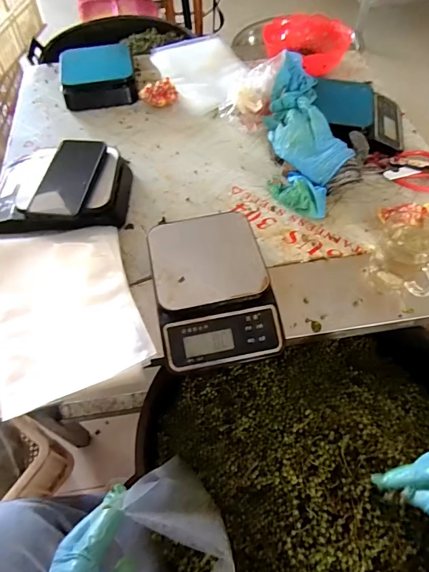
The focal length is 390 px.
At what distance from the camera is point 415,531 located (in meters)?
0.433

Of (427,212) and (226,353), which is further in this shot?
(427,212)

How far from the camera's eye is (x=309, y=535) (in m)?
0.426

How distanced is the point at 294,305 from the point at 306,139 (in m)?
0.290

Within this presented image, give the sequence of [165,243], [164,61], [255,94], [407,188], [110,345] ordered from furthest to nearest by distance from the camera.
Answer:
[164,61]
[255,94]
[407,188]
[165,243]
[110,345]

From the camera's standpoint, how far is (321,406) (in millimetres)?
510

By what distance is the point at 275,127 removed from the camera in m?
0.709

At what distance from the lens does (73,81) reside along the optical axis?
0.766 meters

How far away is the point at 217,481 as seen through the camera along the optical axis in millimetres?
498

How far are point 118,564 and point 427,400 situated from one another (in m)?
0.454

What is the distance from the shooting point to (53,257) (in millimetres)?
567

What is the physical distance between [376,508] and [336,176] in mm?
460

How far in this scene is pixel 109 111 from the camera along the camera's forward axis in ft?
2.608

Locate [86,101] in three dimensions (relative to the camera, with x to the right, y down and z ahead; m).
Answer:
(-0.260, -0.376, 0.788)

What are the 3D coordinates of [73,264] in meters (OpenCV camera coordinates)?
(-0.202, -0.031, 0.556)

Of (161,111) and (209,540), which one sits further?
(161,111)

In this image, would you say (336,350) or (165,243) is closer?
(165,243)

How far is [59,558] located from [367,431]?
35.4cm

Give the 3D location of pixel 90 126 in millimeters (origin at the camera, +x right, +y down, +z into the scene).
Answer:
(-247, -318, 770)

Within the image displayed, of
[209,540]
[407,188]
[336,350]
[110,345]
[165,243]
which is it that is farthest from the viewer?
[407,188]

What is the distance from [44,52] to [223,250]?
3.112 feet

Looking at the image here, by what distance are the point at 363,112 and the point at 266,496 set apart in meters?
0.650

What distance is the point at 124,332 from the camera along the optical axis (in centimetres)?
48.0
